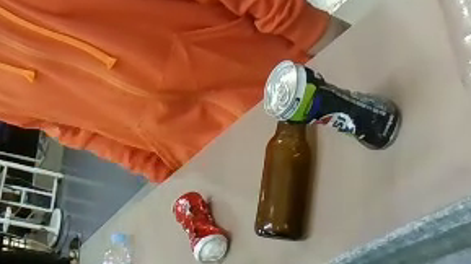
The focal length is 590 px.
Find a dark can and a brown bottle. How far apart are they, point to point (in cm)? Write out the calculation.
Dark can: pixel (299, 96), depth: about 51.7 cm
Brown bottle: pixel (287, 154), depth: about 67.4 cm
Difference in the image plane: about 4.5 cm
Depth difference = 67.4 - 51.7 = 15.7 cm
Total distance = sqrt(difference in the image plane^2 + depth difference^2) = sqrt(4.5^2 + 15.7^2) = 16.3 cm
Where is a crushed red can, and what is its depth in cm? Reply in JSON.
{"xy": [207, 237], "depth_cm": 81.2}
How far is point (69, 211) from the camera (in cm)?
574.4
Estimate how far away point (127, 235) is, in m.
1.197
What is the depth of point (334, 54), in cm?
69.0
